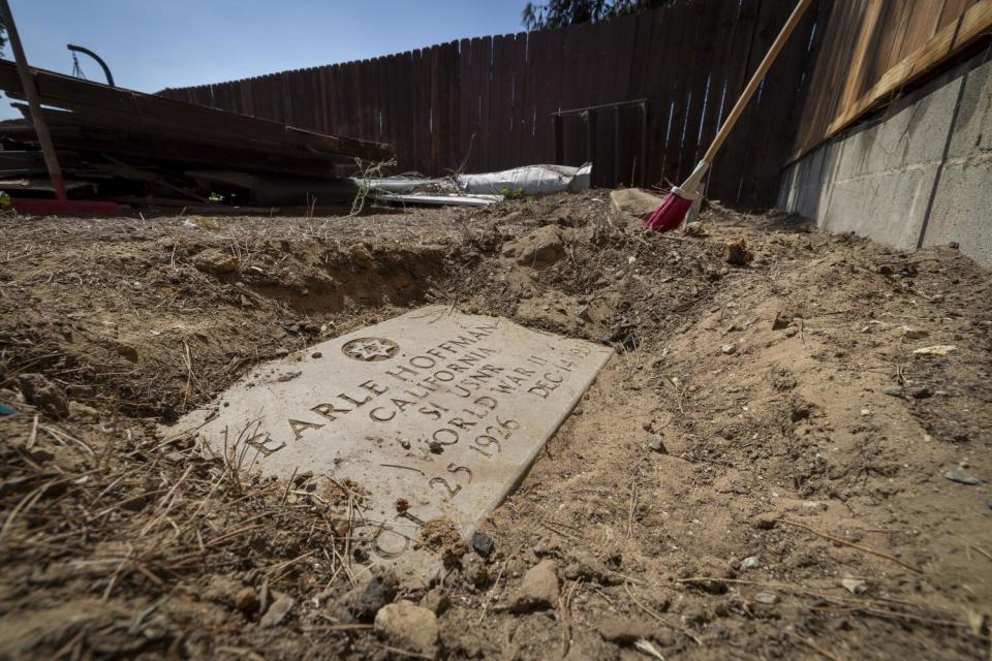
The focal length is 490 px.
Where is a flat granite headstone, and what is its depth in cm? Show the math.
Location: (408, 417)
Opposite edges: (169, 430), (588, 386)
Apparent size = sqrt((588 - 169)**2 + (430 - 386)**2) = 421 px
Physical size ~ 49.8 cm
Distance from the camera = focal length * physical size / apparent size = 490 * 49.8 / 421 = 58.0 cm
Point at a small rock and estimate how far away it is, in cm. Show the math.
Location: (367, 599)
Opposite edges: (338, 619), (396, 580)
Apparent size = sqrt((396 - 338)**2 + (619 - 580)**2) = 70 px
Physical size ~ 5.6 cm
Distance from the camera = focal length * physical size / apparent size = 490 * 5.6 / 70 = 39.2 cm
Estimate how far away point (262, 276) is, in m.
0.731
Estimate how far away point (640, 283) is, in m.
0.861
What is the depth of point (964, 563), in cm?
36.7
